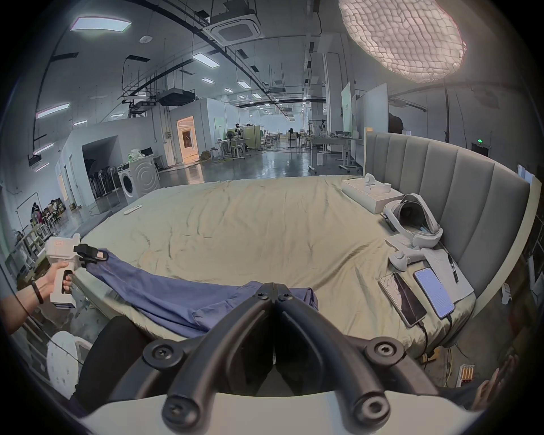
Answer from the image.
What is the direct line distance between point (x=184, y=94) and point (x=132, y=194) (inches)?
217.8 in.

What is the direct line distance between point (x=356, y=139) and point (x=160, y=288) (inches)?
158.0 in.

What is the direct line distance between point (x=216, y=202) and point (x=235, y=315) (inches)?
32.8 in.

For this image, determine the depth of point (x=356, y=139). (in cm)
304.7 cm.

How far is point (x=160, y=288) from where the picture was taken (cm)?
33.4 cm.

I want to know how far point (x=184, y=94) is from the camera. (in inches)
187.5 in.

